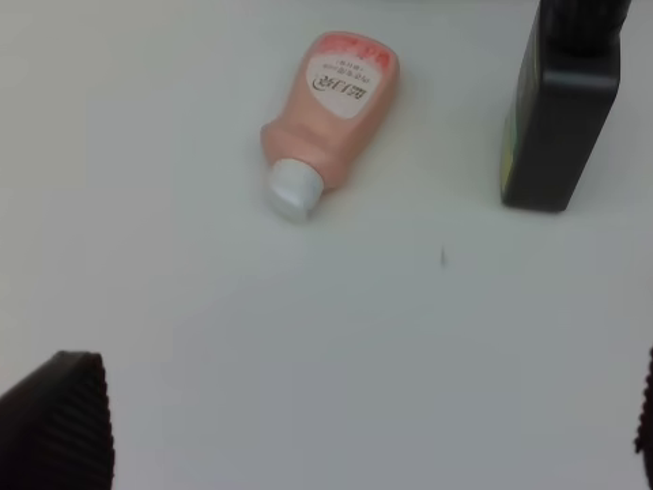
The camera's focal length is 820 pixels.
### As the camera sees it, on which side, right or left, is the dark green pump bottle at (565,110) free to be touched without a sideways swipe also catching the pink tube?
right

### In this photo, which way should my eyes move to go from the pink tube to the dark green pump bottle at (565,110), right or left?
right

